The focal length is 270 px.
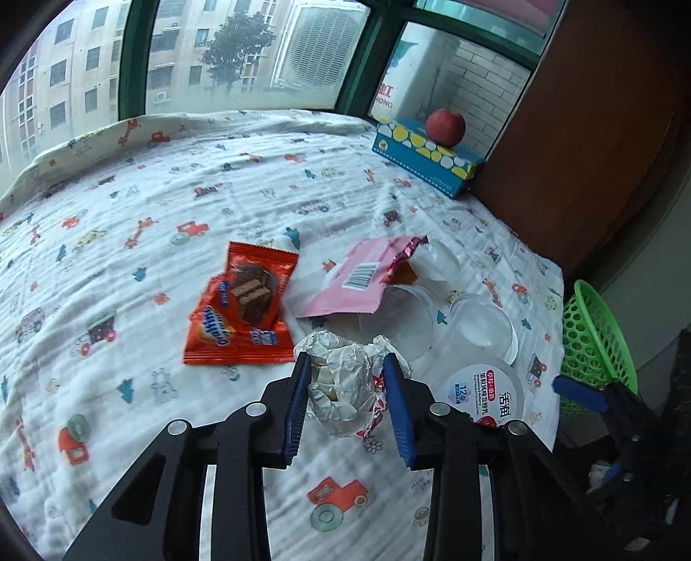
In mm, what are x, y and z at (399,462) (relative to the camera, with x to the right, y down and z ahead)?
(40, 125, 165)

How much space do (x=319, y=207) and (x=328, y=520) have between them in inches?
13.21

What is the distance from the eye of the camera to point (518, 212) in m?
0.46

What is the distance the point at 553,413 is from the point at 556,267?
359mm

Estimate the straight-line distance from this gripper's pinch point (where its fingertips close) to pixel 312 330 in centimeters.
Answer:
9.2

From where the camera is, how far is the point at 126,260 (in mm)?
199

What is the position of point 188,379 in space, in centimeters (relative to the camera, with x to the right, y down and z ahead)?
(-11.2, 6.2, 16.1)

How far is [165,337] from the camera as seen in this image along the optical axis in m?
0.17

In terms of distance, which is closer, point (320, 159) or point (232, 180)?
point (232, 180)

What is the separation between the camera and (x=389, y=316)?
248 mm

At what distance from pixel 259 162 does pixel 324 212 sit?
158mm

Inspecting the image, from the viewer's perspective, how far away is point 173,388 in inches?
6.00

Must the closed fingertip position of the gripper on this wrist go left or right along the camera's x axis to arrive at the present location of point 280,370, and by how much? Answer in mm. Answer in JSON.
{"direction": "left", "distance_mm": 47}

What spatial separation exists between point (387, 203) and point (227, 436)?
38.1cm

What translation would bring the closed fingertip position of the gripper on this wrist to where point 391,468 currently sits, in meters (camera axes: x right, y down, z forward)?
(0.034, 0.092, 0.030)

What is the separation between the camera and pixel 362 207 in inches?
14.24

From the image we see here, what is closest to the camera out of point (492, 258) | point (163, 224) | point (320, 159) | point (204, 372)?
point (204, 372)

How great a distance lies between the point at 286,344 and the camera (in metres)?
0.19

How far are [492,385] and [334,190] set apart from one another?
0.33 meters

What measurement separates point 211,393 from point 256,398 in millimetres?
33

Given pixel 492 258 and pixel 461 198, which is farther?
pixel 461 198

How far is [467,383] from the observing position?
17.2cm

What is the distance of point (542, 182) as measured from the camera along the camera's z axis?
395 millimetres

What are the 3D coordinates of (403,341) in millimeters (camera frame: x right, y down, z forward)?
(53, 44, 237)

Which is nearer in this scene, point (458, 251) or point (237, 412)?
point (237, 412)

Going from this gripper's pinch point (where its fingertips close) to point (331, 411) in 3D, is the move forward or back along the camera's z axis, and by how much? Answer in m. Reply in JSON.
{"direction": "back", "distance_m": 0.024}

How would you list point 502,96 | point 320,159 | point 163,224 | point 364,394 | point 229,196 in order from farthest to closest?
point 502,96 > point 320,159 > point 229,196 > point 163,224 > point 364,394
